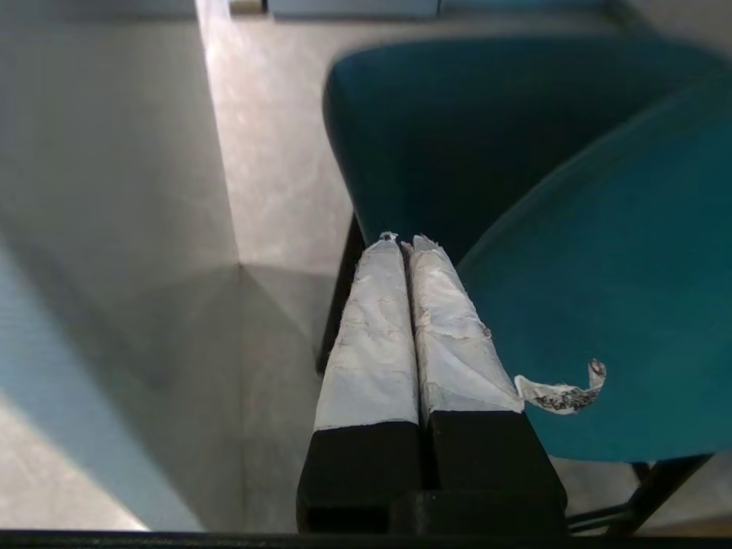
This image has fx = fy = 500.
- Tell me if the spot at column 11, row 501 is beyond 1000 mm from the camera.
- no
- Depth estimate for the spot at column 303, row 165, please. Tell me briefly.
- 1264 mm, roughly.
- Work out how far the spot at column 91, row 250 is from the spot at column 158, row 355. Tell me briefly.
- approx 133 mm
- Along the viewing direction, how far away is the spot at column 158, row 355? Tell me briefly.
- About 351 mm.
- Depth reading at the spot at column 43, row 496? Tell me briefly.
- Roughly 712 mm from the viewpoint.
